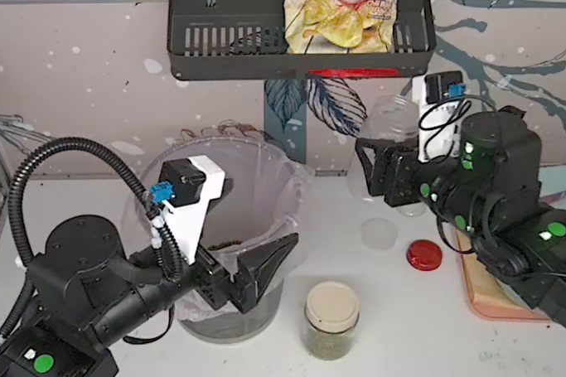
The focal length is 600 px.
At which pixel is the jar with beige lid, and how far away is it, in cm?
(332, 307), 90.8 cm
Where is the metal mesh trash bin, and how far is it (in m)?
(249, 326), 0.965 m
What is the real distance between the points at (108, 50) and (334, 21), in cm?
42.4
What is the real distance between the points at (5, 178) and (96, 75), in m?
0.326
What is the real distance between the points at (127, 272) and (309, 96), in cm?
79.3
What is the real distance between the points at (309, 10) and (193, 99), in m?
0.328
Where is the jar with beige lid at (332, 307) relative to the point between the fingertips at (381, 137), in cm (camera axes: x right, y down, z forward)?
-4.1, 23.2, 16.4
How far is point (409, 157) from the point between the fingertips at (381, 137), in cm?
10.8
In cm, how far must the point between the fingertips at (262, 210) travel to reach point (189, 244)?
10.8
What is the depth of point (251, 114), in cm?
119.0
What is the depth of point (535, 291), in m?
0.530
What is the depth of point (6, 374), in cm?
47.6
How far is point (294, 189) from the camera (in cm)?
86.4
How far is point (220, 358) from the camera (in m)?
0.974
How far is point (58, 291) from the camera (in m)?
0.444
